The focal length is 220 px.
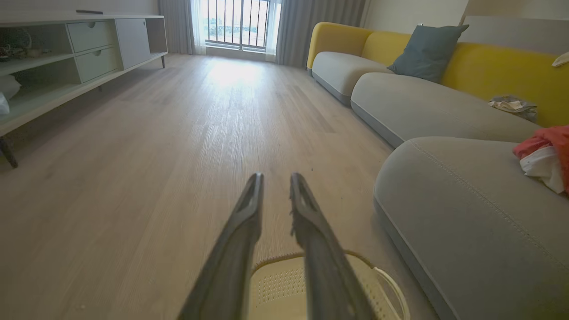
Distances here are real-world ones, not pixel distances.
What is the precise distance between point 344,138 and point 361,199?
0.56 meters

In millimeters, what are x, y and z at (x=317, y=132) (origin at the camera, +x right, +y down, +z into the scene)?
(214, -135, 1379)

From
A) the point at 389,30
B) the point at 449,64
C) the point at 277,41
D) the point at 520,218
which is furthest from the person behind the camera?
the point at 277,41

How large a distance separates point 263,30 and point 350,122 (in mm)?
2565

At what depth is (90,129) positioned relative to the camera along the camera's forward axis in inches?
42.03

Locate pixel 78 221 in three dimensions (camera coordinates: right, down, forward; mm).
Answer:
(-611, 200, 626)

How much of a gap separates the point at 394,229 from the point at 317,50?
8.478ft

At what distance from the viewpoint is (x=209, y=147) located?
1.06 metres

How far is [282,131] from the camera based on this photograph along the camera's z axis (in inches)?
52.01

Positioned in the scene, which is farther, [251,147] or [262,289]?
[251,147]

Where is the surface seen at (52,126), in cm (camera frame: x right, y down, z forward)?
(-115.4, -13.6, 103.9)

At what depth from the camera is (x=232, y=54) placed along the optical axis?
11.140 ft

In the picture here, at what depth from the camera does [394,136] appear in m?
1.27

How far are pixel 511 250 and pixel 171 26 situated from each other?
3777 mm

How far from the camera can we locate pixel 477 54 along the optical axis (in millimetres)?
1343

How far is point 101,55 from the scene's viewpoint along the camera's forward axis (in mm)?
1216

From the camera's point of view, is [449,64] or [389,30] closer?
[449,64]

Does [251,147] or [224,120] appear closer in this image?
[251,147]

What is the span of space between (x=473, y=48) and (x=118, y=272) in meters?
2.13

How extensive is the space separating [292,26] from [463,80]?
8.462 feet

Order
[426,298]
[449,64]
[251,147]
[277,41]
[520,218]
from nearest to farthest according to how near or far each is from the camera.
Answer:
[520,218] → [426,298] → [251,147] → [449,64] → [277,41]

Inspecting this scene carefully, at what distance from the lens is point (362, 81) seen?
5.360 ft

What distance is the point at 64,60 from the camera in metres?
1.00
